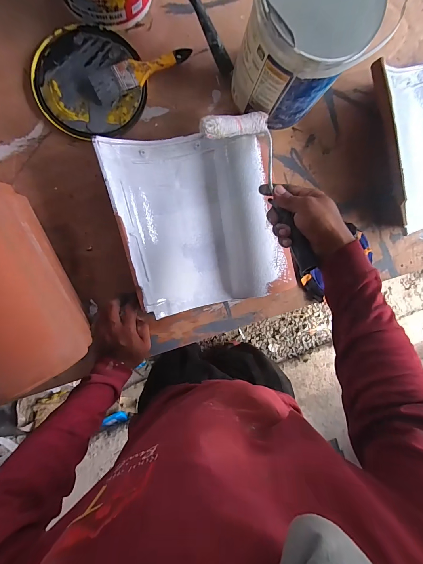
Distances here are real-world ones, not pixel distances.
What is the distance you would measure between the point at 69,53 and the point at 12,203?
305 mm

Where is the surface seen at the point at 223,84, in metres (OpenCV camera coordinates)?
(0.024, -0.381, 0.540)

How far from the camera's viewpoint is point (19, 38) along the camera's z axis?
498 mm

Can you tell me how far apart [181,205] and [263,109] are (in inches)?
8.59

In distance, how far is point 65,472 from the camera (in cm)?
36.1

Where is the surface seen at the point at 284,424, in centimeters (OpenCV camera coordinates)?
(9.7, 18.8, 37.0)

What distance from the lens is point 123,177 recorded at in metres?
0.475

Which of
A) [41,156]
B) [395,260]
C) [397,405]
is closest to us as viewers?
[397,405]

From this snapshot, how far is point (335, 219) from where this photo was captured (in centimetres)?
36.7

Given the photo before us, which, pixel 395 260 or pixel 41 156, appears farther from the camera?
pixel 395 260

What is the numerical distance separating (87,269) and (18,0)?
0.489 meters

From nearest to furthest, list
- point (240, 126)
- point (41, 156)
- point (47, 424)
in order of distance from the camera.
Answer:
point (47, 424) < point (240, 126) < point (41, 156)

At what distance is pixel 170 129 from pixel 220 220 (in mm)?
203

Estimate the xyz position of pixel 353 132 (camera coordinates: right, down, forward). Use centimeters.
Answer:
(28.6, -30.1, 56.7)

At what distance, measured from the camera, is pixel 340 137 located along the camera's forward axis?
58.0 centimetres

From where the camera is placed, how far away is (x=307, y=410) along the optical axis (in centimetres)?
132.8

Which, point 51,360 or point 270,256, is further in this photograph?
point 270,256

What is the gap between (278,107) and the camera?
0.474m

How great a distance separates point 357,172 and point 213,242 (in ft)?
1.113

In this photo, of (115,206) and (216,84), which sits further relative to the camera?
(216,84)

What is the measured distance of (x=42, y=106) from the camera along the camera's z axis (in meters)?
0.500

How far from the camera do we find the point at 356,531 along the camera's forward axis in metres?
0.198

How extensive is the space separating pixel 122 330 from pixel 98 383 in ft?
0.305
